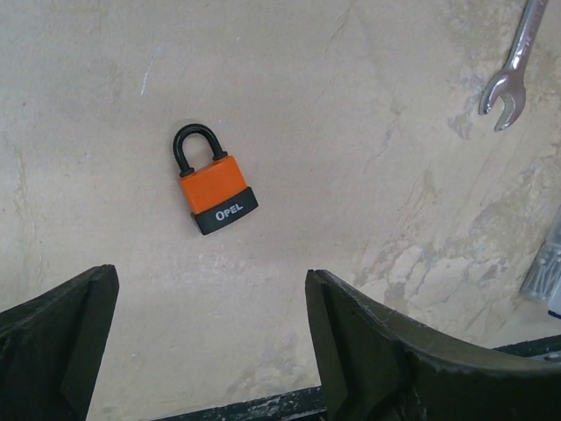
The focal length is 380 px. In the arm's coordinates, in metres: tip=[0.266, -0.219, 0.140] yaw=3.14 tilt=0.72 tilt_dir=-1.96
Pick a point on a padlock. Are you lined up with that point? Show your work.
Padlock: pixel (220, 196)
Spot straight below the gripper: (159, 214)
Offset right in the image ≈ 0.038 m
Offset up in the image ≈ 0.015 m
Image right, in the arm's axes = (cos(yaw), sin(yaw)) = (cos(3.14), sin(3.14)) = (-1.000, 0.002)
Image up, in the arm's axes = (-sin(yaw), cos(yaw)) = (-0.002, -1.000)
Move = offset right · image right + offset up · image up = 0.038 · (-1.000, 0.002) + 0.015 · (-0.002, -1.000) = (-0.038, -0.015) m
Target = tip + move = (0.266, -0.219) + (-0.038, -0.015) = (0.228, -0.234) m
Distance to move = √((-0.038)² + (-0.015)²) = 0.041 m
Lined up (within 0.02 m)? 0.041 ≥ 0.02, so no
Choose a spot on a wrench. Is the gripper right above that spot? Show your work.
Wrench: pixel (504, 87)
Spot straight below the gripper: (159, 214)
Offset right in the image ≈ 0.312 m
Offset up in the image ≈ 0.103 m
Image right, in the arm's axes = (cos(yaw), sin(yaw)) = (cos(3.14), sin(3.14)) = (-1.000, 0.002)
Image up, in the arm's axes = (-sin(yaw), cos(yaw)) = (-0.002, -1.000)
Move = offset right · image right + offset up · image up = 0.312 · (-1.000, 0.002) + 0.103 · (-0.002, -1.000) = (-0.312, -0.102) m
Target = tip + move = (0.266, -0.219) + (-0.312, -0.102) = (-0.046, -0.321) m
Distance to move = √((-0.312)² + (-0.102)²) = 0.328 m
Lined up (within 0.02 m)? 0.328 ≥ 0.02, so no
